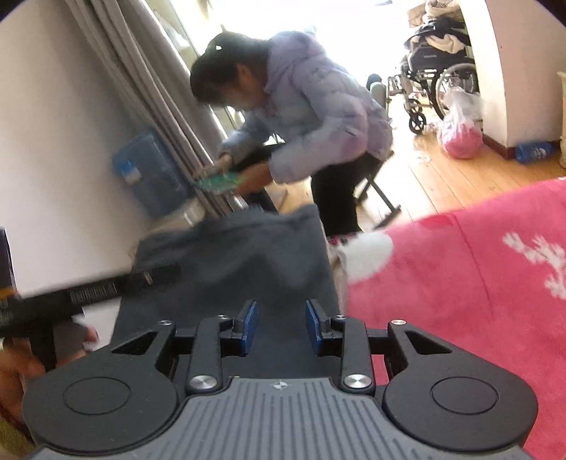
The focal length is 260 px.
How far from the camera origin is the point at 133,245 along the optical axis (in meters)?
1.028

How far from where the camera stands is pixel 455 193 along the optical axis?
1.001 meters

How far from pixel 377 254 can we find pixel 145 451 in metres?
0.313

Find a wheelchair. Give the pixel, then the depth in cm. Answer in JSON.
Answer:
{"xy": [439, 74], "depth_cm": 114.4}

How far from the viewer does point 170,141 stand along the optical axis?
3.213 feet

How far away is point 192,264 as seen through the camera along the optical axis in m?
0.252

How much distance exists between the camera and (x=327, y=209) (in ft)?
2.025

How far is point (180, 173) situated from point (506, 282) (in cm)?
113.9

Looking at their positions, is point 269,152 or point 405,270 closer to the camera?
point 405,270

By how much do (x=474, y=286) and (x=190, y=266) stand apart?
0.300m

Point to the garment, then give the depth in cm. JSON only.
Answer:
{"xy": [241, 262], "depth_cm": 23.9}

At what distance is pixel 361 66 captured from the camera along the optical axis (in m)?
1.781

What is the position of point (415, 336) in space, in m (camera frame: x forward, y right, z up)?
(0.079, 0.046, -0.032)

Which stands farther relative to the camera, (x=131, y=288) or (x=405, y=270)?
(x=405, y=270)

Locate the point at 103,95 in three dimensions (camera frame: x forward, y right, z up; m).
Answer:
(0.880, -0.832, 0.686)

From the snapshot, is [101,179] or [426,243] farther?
[101,179]

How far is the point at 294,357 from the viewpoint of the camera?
17.7cm

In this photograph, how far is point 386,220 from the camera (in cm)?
106.5

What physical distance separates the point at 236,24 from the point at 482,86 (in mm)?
1827
